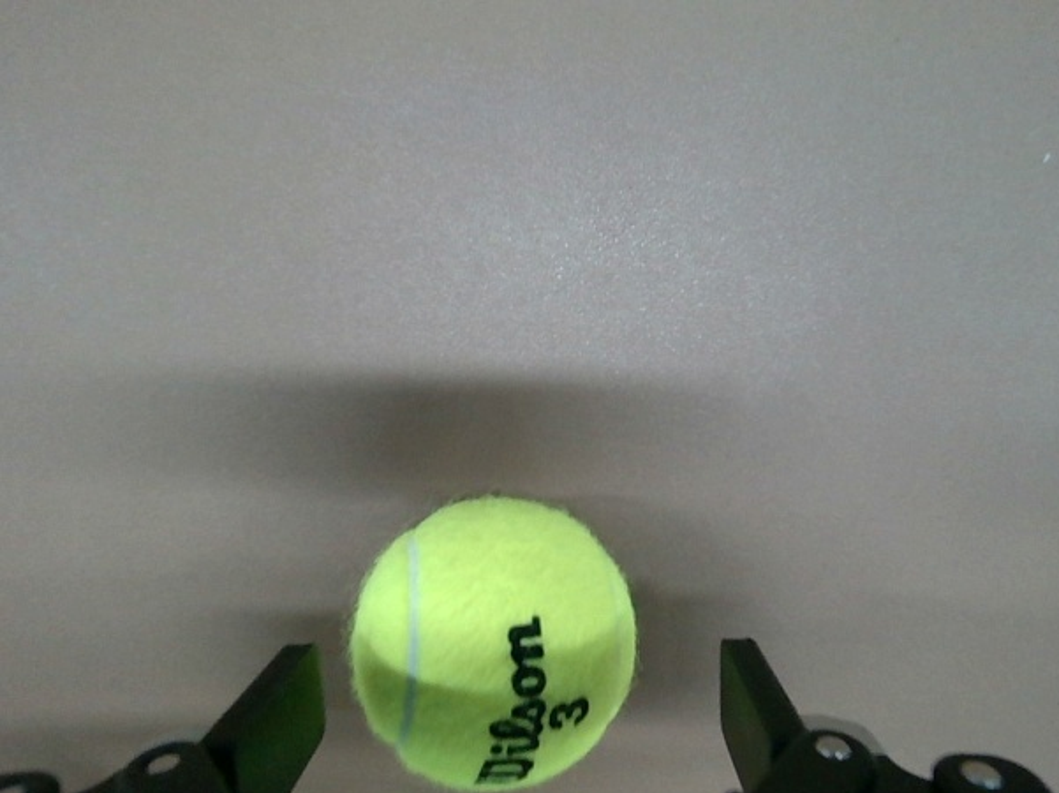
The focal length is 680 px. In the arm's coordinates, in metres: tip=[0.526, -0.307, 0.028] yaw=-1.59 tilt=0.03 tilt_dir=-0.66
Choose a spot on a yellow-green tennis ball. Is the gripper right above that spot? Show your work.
Yellow-green tennis ball: at (490, 644)
Going straight down, the gripper lands at: (523, 673)
Error right in the image ~ -0.005 m
Error up in the image ~ 0.019 m
Image right, in the arm's axes = (cos(yaw), sin(yaw)) = (cos(-1.59), sin(-1.59)) = (-0.019, -1.000)
Image up, in the arm's axes = (-sin(yaw), cos(yaw)) = (1.000, -0.019)
Move = error right * image right + error up * image up = -0.005 * (-0.019, -1.000) + 0.019 * (1.000, -0.019) = (0.019, 0.005) m
Goal = tip + move = (0.526, -0.307) + (0.019, 0.005) = (0.545, -0.302) m
Length of the move = sqrt(0.019**2 + 0.005**2) = 0.01965 m
Lined up (within 0.02 m)? 0.01965 < 0.02, so yes
